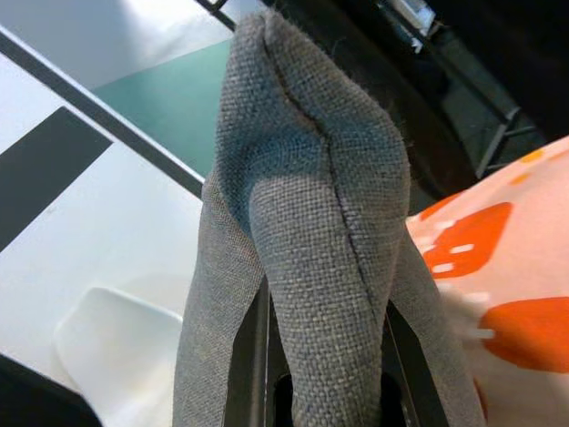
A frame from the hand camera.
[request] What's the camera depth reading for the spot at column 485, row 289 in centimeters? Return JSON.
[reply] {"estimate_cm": 18.5}
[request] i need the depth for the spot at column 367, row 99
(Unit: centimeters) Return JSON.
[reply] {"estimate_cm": 6.6}
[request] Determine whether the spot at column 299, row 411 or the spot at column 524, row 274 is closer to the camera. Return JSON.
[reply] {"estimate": "spot at column 299, row 411"}
